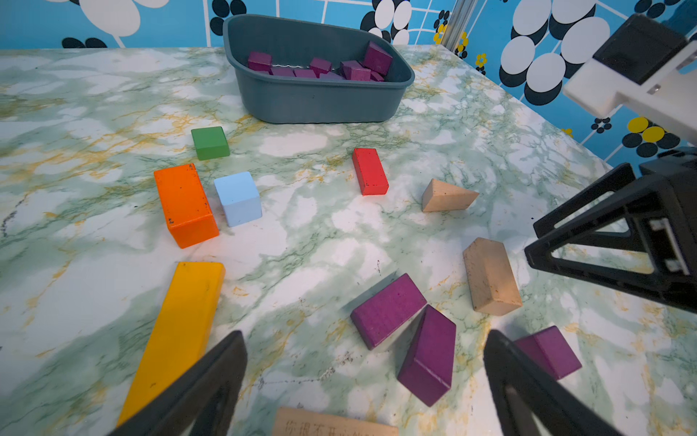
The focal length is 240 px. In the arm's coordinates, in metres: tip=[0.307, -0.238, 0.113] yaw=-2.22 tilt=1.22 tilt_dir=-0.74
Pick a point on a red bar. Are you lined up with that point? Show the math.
Red bar: at (374, 184)
Where the gripper would land if it went straight down: (326, 384)
Error right in the image ~ 0.035 m
Error up in the image ~ 0.175 m
Image right, in the arm's axes = (cos(yaw), sin(yaw)) = (cos(-2.22), sin(-2.22)) = (-0.605, -0.797)
Image up, in the arm's axes = (-sin(yaw), cos(yaw)) = (0.797, -0.605)
Move = error right * image right + error up * image up = 0.035 * (-0.605, -0.797) + 0.175 * (0.797, -0.605) = (0.118, -0.134) m
Target = tip + move = (0.307, -0.238) + (0.118, -0.134) = (0.425, -0.372) m
Distance to move = sqrt(0.118**2 + (-0.134)**2) = 0.179 m
Lined up (within 0.02 m)? 0.179 >= 0.02, so no
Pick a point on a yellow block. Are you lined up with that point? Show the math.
Yellow block: at (175, 348)
Where the gripper would land if it went straight down: (326, 384)
Error right in the image ~ -0.095 m
Error up in the image ~ 0.012 m
Image right, in the arm's axes = (cos(yaw), sin(yaw)) = (cos(-2.22), sin(-2.22)) = (-0.605, -0.797)
Image up, in the arm's axes = (-sin(yaw), cos(yaw)) = (0.797, -0.605)
Move = error right * image right + error up * image up = -0.095 * (-0.605, -0.797) + 0.012 * (0.797, -0.605) = (0.067, 0.068) m
Target = tip + move = (0.307, -0.238) + (0.067, 0.068) = (0.374, -0.170) m
Distance to move = sqrt(0.067**2 + 0.068**2) = 0.095 m
Lined up (within 0.02 m)? 0.095 >= 0.02, so no
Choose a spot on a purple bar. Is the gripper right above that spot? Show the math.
Purple bar: at (424, 376)
Where the gripper would land if it went straight down: (326, 384)
Error right in the image ~ 0.066 m
Error up in the image ~ 0.005 m
Image right, in the arm's axes = (cos(yaw), sin(yaw)) = (cos(-2.22), sin(-2.22)) = (-0.605, -0.797)
Image up, in the arm's axes = (-sin(yaw), cos(yaw)) = (0.797, -0.605)
Move = error right * image right + error up * image up = 0.066 * (-0.605, -0.797) + 0.005 * (0.797, -0.605) = (-0.036, -0.056) m
Target = tip + move = (0.307, -0.238) + (-0.036, -0.056) = (0.271, -0.294) m
Distance to move = sqrt((-0.036)**2 + (-0.056)**2) = 0.067 m
Lined up (within 0.02 m)? 0.067 >= 0.02, so no
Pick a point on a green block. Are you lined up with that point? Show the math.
Green block: at (211, 146)
Where the gripper would land if it went straight down: (326, 384)
Error right in the image ~ -0.139 m
Error up in the image ~ 0.185 m
Image right, in the arm's axes = (cos(yaw), sin(yaw)) = (cos(-2.22), sin(-2.22)) = (-0.605, -0.797)
Image up, in the arm's axes = (-sin(yaw), cos(yaw)) = (0.797, -0.605)
Move = error right * image right + error up * image up = -0.139 * (-0.605, -0.797) + 0.185 * (0.797, -0.605) = (0.232, -0.001) m
Target = tip + move = (0.307, -0.238) + (0.232, -0.001) = (0.539, -0.239) m
Distance to move = sqrt(0.232**2 + (-0.001)**2) = 0.232 m
Lined up (within 0.02 m)? 0.232 >= 0.02, so no
